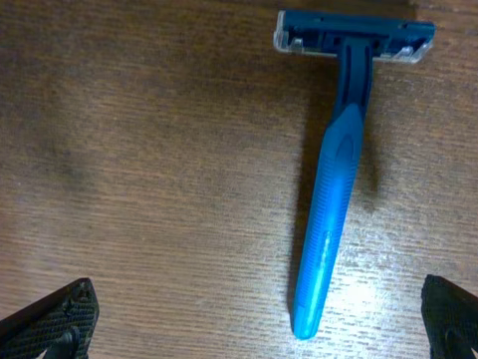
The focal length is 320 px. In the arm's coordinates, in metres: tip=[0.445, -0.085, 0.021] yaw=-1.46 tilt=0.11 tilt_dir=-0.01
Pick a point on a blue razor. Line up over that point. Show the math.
Blue razor: at (360, 39)
Where the gripper would land: (250, 246)
Offset right in the image: about 0.029 m
Offset up in the image: about 0.072 m
Image right, in the arm's axes = (cos(yaw), sin(yaw)) = (cos(-1.46), sin(-1.46)) = (0.111, -0.994)
Image up, in the arm's axes = (-sin(yaw), cos(yaw)) = (0.994, 0.111)
Move = offset right * image right + offset up * image up = 0.029 * (0.111, -0.994) + 0.072 * (0.994, 0.111) = (0.075, -0.021) m
New position = tip + move = (0.445, -0.085) + (0.075, -0.021) = (0.520, -0.106) m
Distance to move = sqrt(0.075^2 + (-0.021)^2) = 0.078 m
Lined up before moving (within 0.02 m)? 0.078 >= 0.02, so no
